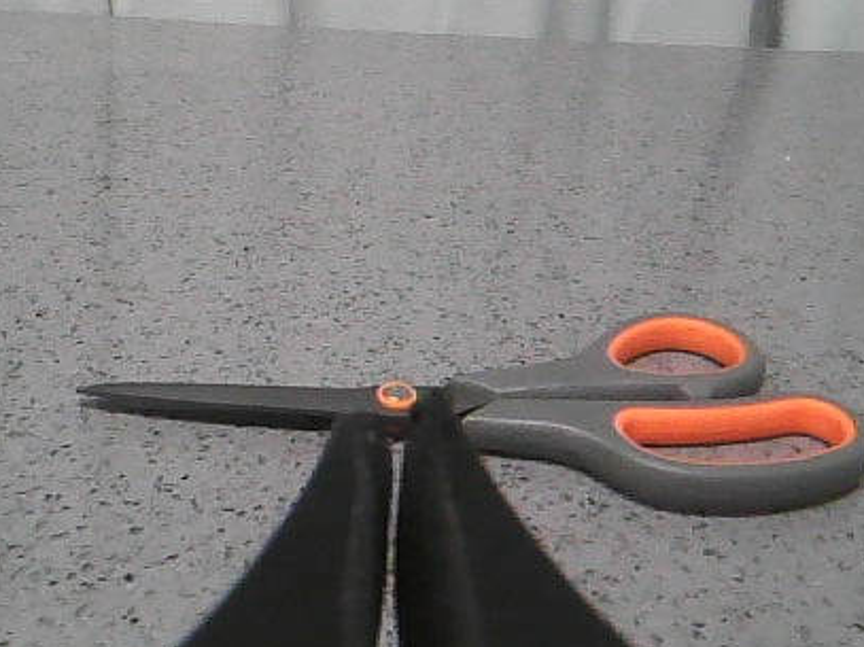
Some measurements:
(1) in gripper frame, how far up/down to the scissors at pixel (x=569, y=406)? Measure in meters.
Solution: Move 0.076 m down.
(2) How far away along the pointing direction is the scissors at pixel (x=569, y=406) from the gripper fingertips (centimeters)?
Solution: Looks like 13.7 cm.
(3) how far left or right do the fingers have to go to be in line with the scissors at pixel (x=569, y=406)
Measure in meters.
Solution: My estimate is 0.046 m right.
